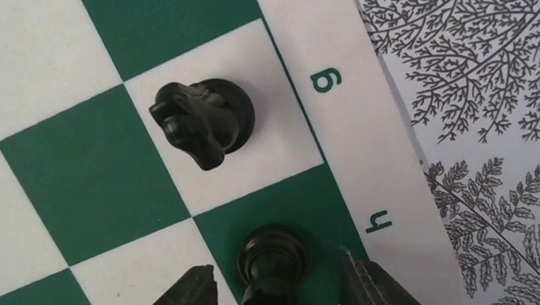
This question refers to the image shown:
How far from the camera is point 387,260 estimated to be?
10.2 cm

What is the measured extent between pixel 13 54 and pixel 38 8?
1.3 centimetres

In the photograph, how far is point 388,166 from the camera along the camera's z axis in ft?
0.318

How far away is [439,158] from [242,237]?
0.053 m

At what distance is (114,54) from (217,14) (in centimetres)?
2.7

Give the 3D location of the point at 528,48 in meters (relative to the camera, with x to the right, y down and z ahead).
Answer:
(0.060, -0.024, 0.090)

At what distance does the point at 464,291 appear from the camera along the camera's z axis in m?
0.105

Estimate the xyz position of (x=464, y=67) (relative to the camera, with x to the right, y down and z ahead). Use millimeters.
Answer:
(46, -20, 92)

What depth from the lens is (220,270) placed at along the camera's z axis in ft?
0.348

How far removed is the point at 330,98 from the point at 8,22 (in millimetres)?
78

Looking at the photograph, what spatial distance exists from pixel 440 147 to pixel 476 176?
0.012 meters

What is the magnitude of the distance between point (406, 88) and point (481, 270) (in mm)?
52

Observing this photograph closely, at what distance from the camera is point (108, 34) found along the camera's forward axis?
0.308 ft

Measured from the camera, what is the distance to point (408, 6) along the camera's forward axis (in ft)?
0.295

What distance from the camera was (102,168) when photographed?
0.101 m

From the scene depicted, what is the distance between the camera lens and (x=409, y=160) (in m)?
0.096

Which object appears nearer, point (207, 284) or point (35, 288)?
point (207, 284)

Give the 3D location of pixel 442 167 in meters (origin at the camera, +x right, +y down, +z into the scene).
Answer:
(0.043, 0.004, 0.098)

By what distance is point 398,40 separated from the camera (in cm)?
9.2
